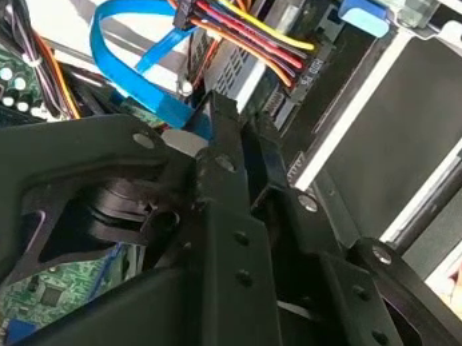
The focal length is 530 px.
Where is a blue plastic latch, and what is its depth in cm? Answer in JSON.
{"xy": [357, 11], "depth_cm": 17.4}
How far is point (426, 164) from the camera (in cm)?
23.4
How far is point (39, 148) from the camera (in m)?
0.096
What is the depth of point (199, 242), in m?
0.094
